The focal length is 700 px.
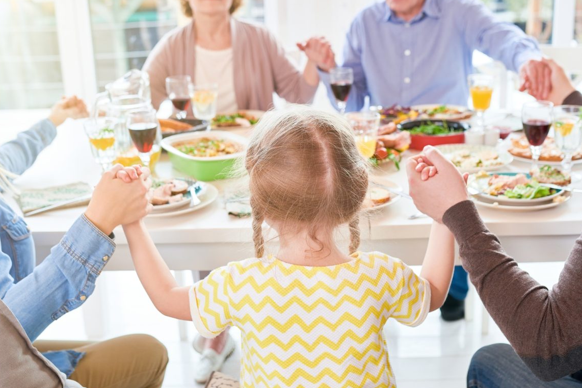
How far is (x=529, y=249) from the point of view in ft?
4.75

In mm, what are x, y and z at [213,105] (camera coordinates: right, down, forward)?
(-252, -287, 2261)

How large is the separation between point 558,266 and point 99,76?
2749mm

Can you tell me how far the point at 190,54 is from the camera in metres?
2.83

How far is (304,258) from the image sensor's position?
110 cm

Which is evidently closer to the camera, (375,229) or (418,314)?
(418,314)

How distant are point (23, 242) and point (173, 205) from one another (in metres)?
0.32

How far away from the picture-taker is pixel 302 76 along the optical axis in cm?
283

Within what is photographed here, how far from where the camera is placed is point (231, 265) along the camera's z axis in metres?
1.12

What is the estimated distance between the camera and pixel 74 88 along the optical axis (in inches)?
160

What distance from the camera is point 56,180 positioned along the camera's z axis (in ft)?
6.06

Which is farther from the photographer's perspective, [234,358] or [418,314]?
[234,358]

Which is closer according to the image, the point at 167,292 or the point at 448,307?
the point at 167,292

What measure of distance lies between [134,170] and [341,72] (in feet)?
3.66

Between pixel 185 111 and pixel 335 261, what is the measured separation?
138 cm

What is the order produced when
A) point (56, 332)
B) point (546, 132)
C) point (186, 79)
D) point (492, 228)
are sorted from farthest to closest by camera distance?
1. point (56, 332)
2. point (186, 79)
3. point (546, 132)
4. point (492, 228)

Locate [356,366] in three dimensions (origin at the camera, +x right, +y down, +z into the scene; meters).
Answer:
(0.10, 0.26, 1.07)

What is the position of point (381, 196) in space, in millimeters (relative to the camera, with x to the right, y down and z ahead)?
(198, 6, 1519)

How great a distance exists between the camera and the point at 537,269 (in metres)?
3.14

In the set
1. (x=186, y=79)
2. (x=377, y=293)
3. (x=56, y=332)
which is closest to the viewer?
(x=377, y=293)

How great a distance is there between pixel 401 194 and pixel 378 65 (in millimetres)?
1642

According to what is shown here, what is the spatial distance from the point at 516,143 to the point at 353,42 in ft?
4.53

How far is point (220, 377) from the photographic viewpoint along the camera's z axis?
4.38ft
